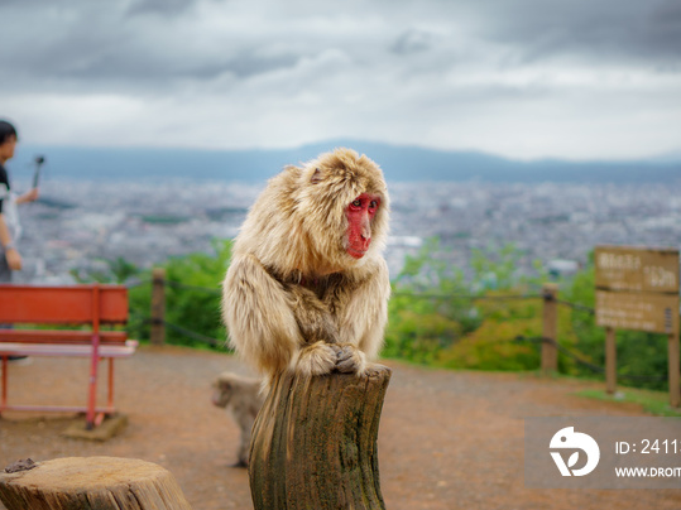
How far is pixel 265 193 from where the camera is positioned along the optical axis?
354cm

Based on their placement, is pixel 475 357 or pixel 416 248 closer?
pixel 475 357

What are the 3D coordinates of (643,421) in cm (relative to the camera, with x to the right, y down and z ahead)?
(282, 155, 728)

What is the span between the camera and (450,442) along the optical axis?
6.64m

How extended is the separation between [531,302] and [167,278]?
17.4ft

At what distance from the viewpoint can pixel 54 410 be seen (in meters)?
6.17

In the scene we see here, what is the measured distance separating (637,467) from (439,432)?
1689 mm

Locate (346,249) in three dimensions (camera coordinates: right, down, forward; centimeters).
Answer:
(3, -2, 321)

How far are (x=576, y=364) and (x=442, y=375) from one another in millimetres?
2244

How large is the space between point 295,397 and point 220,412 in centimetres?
456

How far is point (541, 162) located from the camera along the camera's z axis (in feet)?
54.7

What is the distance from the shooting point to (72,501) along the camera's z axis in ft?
8.20

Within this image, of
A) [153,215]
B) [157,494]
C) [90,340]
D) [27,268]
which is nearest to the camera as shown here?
[157,494]

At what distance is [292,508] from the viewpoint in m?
3.14

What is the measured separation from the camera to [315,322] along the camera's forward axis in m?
3.38

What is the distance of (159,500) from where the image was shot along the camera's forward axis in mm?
2677

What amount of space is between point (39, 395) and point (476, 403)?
4.35m

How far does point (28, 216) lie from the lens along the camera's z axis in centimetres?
1351

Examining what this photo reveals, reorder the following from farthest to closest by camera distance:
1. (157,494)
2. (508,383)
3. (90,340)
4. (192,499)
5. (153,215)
(153,215) > (508,383) > (90,340) > (192,499) > (157,494)

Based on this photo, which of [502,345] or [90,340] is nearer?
[90,340]

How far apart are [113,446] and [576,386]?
5.35m

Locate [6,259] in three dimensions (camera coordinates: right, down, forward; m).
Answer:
(-2.97, 0.04, 6.88)

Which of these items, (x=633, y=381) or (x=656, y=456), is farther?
(x=633, y=381)
